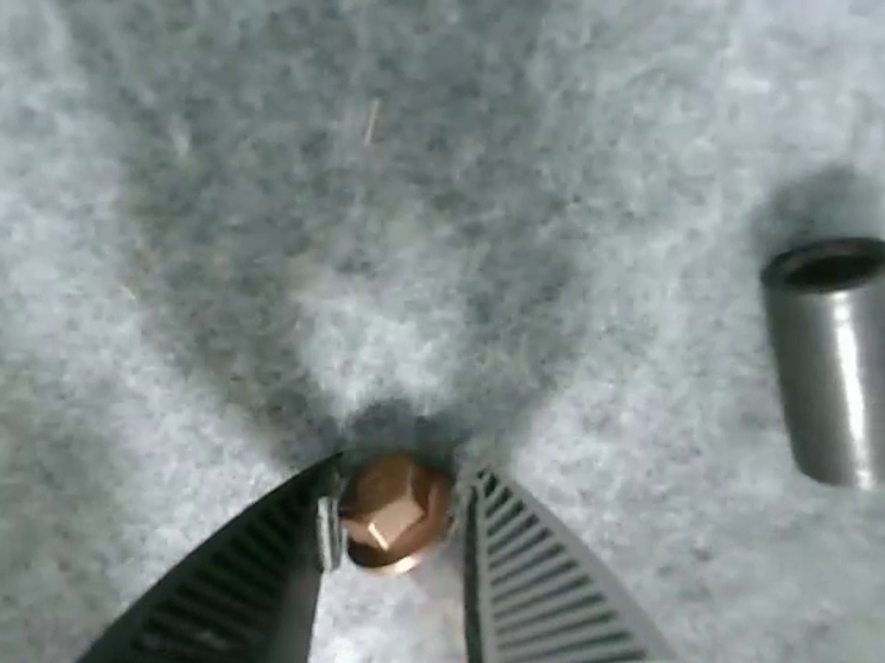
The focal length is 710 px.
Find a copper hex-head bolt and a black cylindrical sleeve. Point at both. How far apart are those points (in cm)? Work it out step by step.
Copper hex-head bolt: pixel (385, 520), depth ≈ 11.2 cm
Black cylindrical sleeve: pixel (830, 378), depth ≈ 10.7 cm
Gap in the image plane ≈ 7.0 cm
Depth gap = 11.2 − 10.7 = 0.5 cm
Straight-line distance = √(gap in the image plane² + depth gap²) = √(7.0² + 0.5²) = 7.0 cm
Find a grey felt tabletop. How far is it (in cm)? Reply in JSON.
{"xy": [161, 221], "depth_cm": 10.0}
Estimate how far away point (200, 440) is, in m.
0.11
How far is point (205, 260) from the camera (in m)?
0.10
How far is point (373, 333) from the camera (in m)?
0.11
